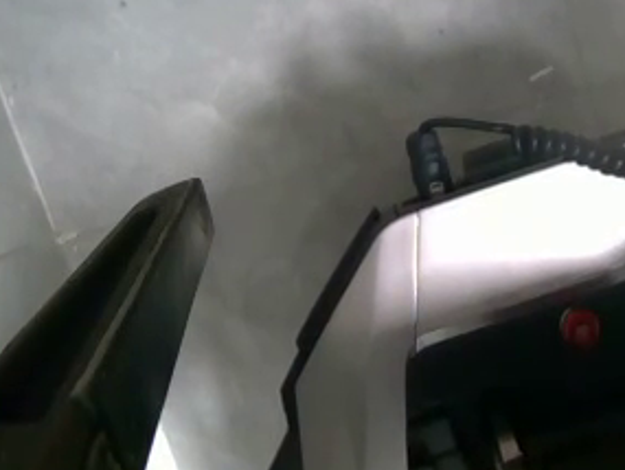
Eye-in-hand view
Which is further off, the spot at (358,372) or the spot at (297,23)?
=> The spot at (297,23).
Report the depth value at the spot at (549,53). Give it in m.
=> 0.688 meters.
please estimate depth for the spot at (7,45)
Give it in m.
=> 0.723 meters.
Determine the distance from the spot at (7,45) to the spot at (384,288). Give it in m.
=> 0.460 meters.
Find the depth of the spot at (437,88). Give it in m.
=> 0.703 meters.
